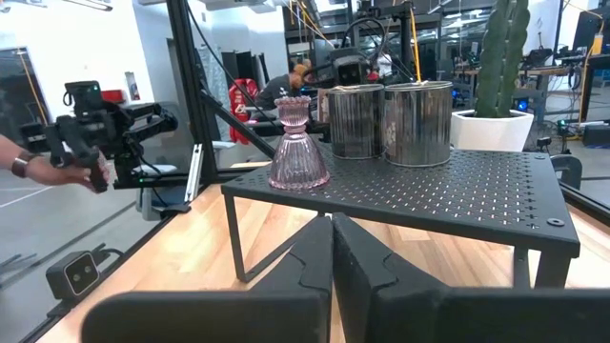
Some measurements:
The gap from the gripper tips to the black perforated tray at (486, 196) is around 21.2 cm.
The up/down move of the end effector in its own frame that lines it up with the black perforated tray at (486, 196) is 5.5 cm down.
